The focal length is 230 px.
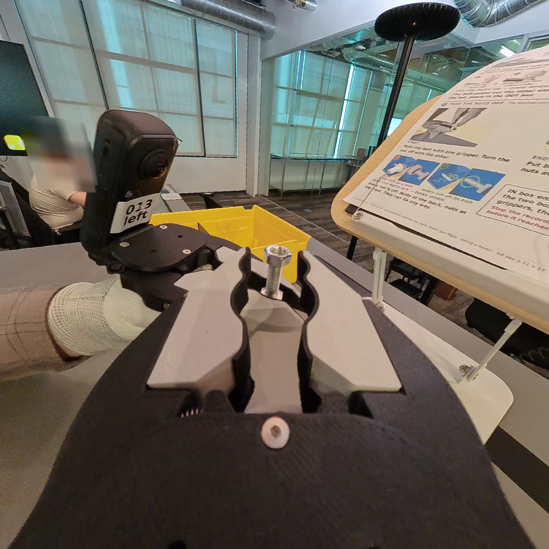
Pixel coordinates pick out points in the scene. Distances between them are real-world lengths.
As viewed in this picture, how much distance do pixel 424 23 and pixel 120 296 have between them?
6.103ft

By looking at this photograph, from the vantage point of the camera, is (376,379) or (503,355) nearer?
(376,379)

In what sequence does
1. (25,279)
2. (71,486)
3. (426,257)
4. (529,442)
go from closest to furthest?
(71,486)
(426,257)
(529,442)
(25,279)

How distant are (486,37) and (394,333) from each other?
4.460m

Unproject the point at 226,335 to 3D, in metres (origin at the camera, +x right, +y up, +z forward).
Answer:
(-0.016, -0.020, 0.077)

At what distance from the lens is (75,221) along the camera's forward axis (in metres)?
1.619

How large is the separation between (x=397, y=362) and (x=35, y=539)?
8.5 centimetres

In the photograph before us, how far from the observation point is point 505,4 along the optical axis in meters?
2.153

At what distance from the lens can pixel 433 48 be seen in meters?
2.977

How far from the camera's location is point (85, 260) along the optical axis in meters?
0.478

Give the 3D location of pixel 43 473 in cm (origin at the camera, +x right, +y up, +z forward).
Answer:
(-19.4, -16.7, 19.3)

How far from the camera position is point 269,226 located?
51.6 centimetres

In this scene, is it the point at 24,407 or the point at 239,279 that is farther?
the point at 24,407

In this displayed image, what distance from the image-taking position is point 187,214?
474 millimetres

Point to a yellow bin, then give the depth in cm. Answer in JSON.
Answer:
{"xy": [237, 226], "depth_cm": 54.7}

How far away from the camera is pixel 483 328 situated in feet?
4.236

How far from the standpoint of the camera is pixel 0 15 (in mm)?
2800

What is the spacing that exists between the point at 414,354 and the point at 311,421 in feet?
0.136
